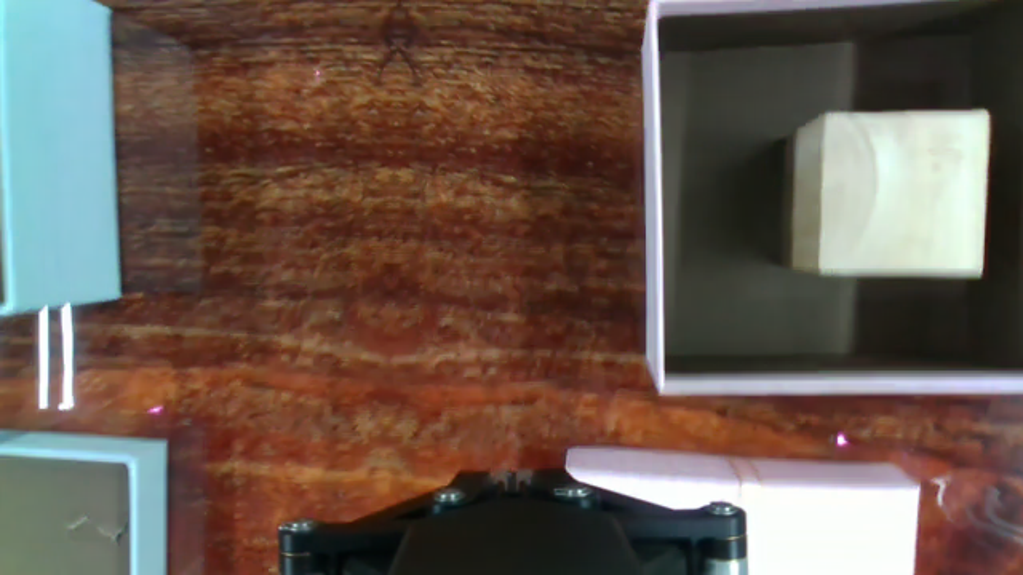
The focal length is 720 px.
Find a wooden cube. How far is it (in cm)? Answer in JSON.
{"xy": [889, 166], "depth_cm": 28.4}
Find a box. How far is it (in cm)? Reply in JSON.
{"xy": [761, 328], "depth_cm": 35.4}
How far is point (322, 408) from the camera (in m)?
0.36
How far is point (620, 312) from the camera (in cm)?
35.6
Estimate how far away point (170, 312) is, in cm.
35.8
